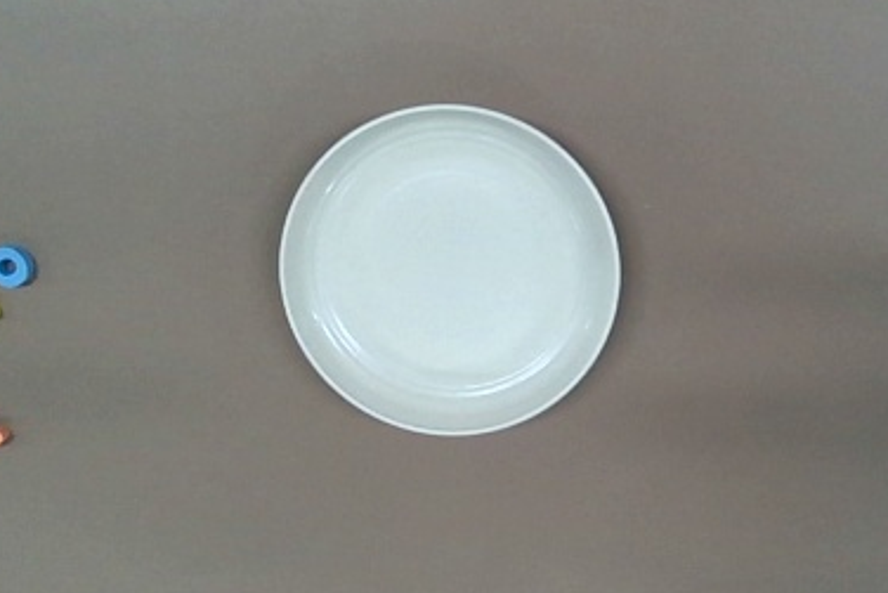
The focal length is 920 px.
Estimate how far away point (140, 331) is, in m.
0.57
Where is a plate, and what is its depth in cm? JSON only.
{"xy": [449, 256], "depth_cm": 55.3}
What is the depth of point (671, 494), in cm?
59.7
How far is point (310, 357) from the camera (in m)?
0.55
